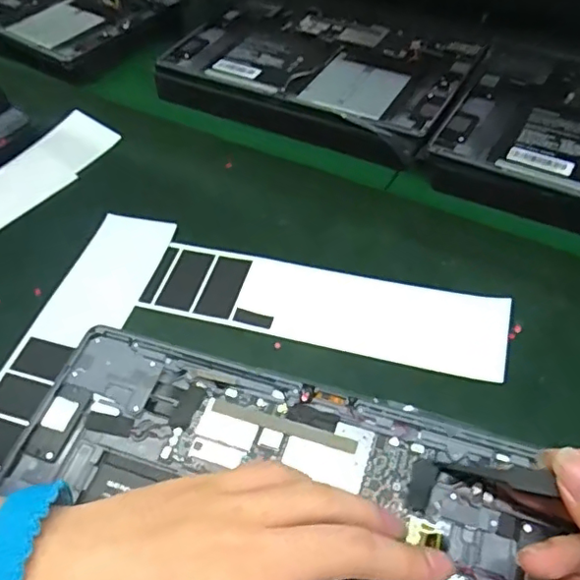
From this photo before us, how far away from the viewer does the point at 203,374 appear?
30.1cm

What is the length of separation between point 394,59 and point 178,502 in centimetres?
43.1

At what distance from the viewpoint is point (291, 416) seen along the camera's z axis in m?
0.285

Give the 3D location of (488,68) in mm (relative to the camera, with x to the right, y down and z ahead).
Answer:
(166, -186, 492)

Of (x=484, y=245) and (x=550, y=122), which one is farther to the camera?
(x=550, y=122)

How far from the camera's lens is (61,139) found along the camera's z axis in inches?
18.72

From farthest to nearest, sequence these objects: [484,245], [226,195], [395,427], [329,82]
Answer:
[329,82], [226,195], [484,245], [395,427]

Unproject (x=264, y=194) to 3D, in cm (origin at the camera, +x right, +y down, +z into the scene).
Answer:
(-1.9, -7.0, 42.3)

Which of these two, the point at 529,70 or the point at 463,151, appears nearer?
the point at 463,151

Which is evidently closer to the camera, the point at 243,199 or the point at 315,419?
the point at 315,419

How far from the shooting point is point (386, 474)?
0.870 ft

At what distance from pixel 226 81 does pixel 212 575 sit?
1.366 ft

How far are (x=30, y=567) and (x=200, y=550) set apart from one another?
0.058 meters

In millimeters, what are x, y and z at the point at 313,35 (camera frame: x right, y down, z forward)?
(22, -239, 548)

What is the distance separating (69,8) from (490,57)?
423 mm

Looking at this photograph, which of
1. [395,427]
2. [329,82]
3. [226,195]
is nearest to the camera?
[395,427]

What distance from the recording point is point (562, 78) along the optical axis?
1.547 feet

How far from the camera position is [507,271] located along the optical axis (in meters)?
0.367

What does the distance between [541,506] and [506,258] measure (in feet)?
0.582

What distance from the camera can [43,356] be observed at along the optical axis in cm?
35.1

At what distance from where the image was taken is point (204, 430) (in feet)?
0.928

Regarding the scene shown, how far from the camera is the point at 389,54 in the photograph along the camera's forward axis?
0.516m

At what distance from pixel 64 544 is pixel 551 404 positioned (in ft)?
0.814
